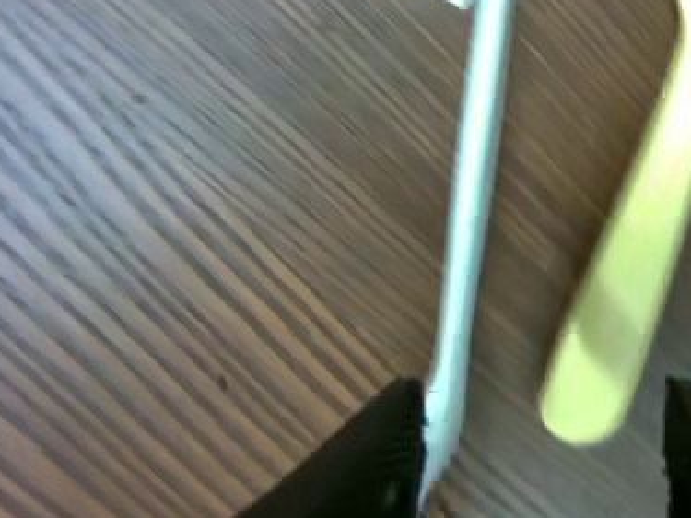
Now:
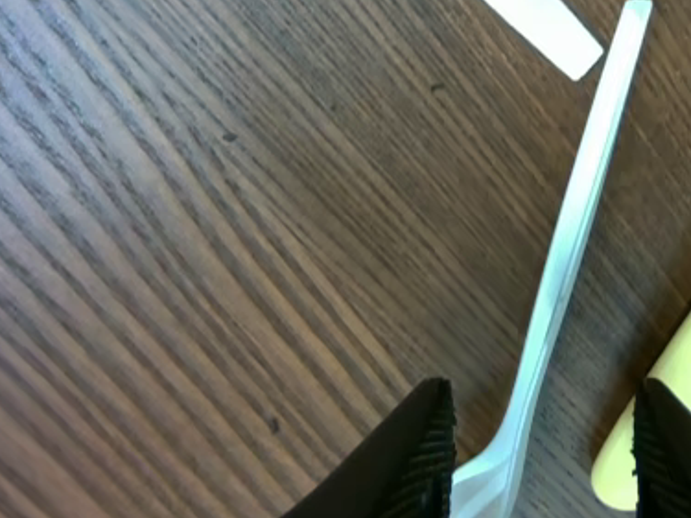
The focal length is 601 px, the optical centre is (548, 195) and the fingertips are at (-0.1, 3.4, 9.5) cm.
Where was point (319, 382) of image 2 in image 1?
[258, 335]
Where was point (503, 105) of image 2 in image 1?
[391, 37]
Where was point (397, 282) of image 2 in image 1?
[318, 227]
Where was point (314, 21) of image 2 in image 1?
out of view
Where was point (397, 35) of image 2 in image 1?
out of view
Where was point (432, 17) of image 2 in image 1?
out of view
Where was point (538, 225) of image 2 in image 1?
[443, 153]
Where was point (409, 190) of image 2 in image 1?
[315, 132]
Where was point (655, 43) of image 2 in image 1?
out of view
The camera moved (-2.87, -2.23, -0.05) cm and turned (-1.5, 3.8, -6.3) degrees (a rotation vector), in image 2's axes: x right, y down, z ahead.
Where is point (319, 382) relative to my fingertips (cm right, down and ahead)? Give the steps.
Same point in image 1: (258, 335)
Lens distortion: small
Corrected for the turn = (258, 335) rotated by (1.5, -3.8, 6.3) degrees = (195, 287)
Disparity in x = 195 - 319 = -124 px
Pixels from centre = 195 - 548 = -353 px
Depth = (focal length · move right - pixels from centre · move ahead) / disparity = (601 · (-2.87) - (-353) · (-0.05)) / (-124) = (-1724.87 - 17.65) / (-124) = -1742.52 / (-124) = 14.1 cm
Right of the camera = (x - centre x) · depth / focal length = (319 - 548) · 14.1 / 601 = -5.4 cm
Down from the camera = (y - centre y) · depth / focal length = (382 - 195) · 14.1 / 601 = 4.4 cm
From the fingertips = (right, down, depth) - fingertips = (-5.4, 4.4, 14.1) - (-0.1, 3.4, 9.5) = (-5.3, 1.0, 4.6) cm
If I closed now, would that point be between the fingertips? no
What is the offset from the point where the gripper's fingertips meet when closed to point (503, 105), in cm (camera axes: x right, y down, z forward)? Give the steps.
Same point in image 1: (391, 37)
Lens distortion: small
Corrected for the turn = (391, 37) rotated by (1.5, -3.8, 6.3) degrees = (366, -2)
Disparity in x = 366 - 503 = -137 px
Pixels from centre = 366 - 548 = -182 px
Depth = (focal length · move right - pixels from centre · move ahead) / disparity = (601 · (-2.87) - (-182) · (-0.05)) / (-137) = (-1724.87 - 9.1) / (-137) = -1733.97 / (-137) = 12.7 cm
Right of the camera = (x - centre x) · depth / focal length = (503 - 548) · 12.7 / 601 = -1.0 cm
Down from the camera = (y - centre y) · depth / focal length = (105 - 195) · 12.7 / 601 = -1.9 cm
From the fingertips = (right, down, depth) - fingertips = (-1.0, -1.9, 12.7) - (-0.1, 3.4, 9.5) = (-0.9, -5.3, 3.2) cm
If I closed now, would that point be between the fingertips? no
